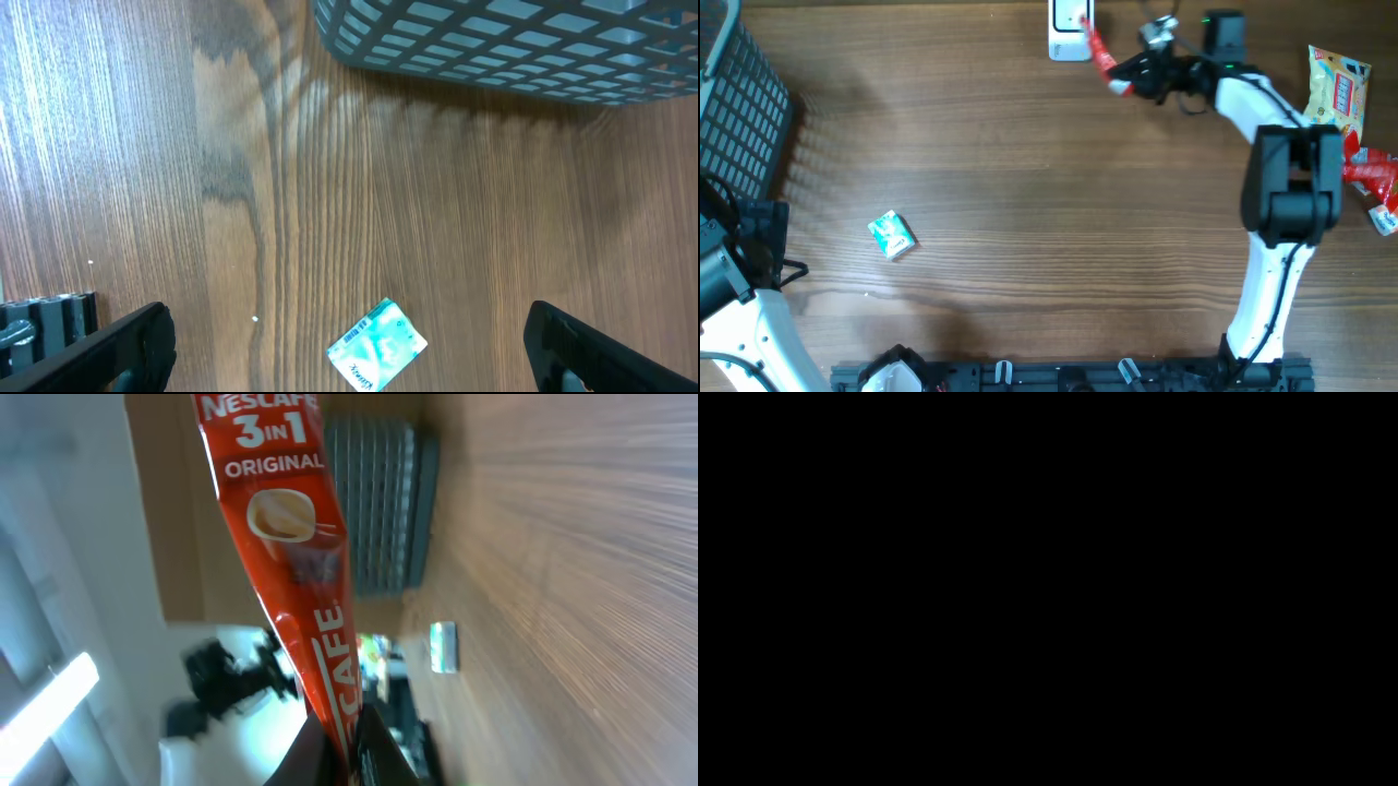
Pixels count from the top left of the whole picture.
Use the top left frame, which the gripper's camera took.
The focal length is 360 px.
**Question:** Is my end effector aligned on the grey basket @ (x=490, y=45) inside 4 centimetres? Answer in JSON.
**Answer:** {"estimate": false}

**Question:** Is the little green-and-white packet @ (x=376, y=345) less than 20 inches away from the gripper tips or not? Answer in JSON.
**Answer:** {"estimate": true}

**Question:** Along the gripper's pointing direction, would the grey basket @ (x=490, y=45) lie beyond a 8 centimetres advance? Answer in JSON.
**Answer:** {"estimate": true}

